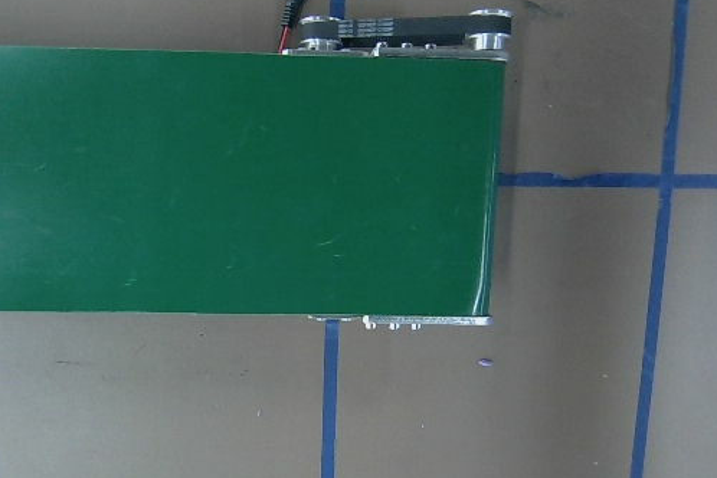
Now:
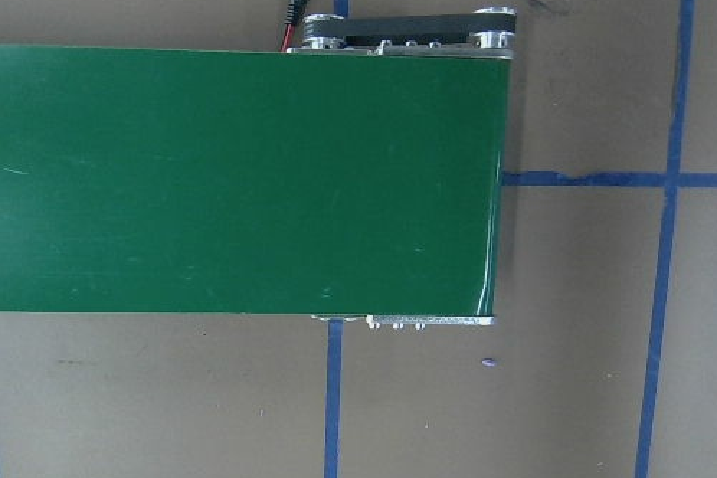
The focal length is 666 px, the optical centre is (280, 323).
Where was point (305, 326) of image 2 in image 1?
[302, 326]
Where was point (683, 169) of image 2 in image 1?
[677, 170]
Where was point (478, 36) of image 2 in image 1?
[474, 38]
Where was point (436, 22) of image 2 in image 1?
[432, 24]
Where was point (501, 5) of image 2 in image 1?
[497, 6]
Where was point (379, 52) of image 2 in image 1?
[375, 54]
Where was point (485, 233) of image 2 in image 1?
[481, 234]
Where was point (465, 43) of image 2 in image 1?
[461, 45]
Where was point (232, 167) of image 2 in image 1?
[229, 168]
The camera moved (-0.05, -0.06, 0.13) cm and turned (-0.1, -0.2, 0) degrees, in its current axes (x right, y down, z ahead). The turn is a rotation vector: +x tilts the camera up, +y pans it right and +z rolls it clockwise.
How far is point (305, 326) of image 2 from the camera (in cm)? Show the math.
In image 1: (302, 326)
Lens distortion: small
Corrected for the turn = (302, 326) rotated by (0.1, 0.2, 0) degrees = (304, 325)
Disparity in x = 304 - 305 = -1 px, too small to triangulate
Depth ≈ 47.1 cm
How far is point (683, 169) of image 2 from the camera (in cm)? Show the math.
In image 1: (677, 170)
Lens distortion: small
Corrected for the turn = (677, 170) rotated by (0.1, 0.2, 0) degrees = (680, 168)
Disparity in x = 680 - 683 = -3 px, too small to triangulate
Depth ≈ 46.8 cm
